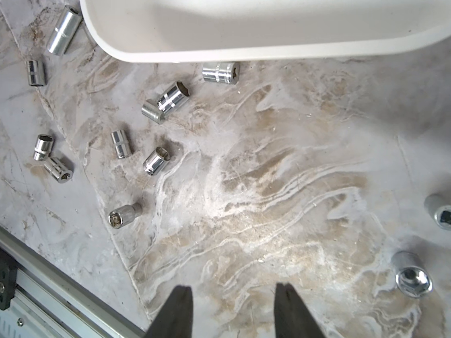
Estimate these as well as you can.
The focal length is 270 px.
> Starting a slow downward pan at the top of the picture, which would a viewer see before the other: the chrome socket at 69,21 or the small socket at 61,173?
the chrome socket
> Seen from the camera, in which direction would pushing the slim socket at 158,158 sideways first bring it nearer to the chrome socket at 69,21: left or right?
left
> Turn the image a quarter turn anticlockwise: which of the small socket at 61,173 or the chrome socket at 69,21 is then nearer the right-hand edge?
the small socket
> If the arm carries something sideways from the slim socket at 158,158 to the chrome socket at 69,21, which direction does it move across the picture, right or left?
left
> To hold on to the small socket at 61,173 with a single half-width crop, which side should I cut away, left or right?
right
